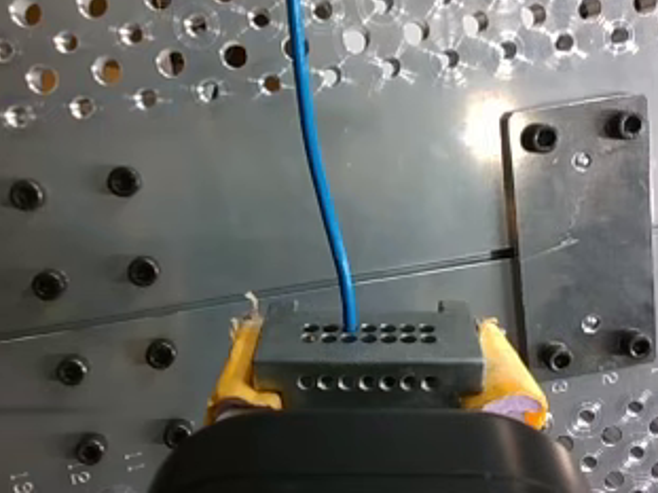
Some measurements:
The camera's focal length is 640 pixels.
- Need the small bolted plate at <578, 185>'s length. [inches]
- 4in
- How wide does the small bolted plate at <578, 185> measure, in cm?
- 5cm
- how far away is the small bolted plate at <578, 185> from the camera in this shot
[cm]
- 23cm
